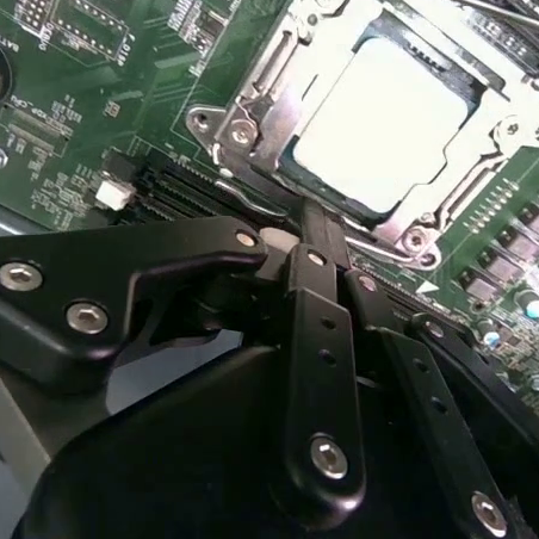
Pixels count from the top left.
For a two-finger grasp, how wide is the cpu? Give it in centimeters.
4 cm.
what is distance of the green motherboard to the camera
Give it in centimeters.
15 cm.
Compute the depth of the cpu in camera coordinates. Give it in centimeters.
14 cm.
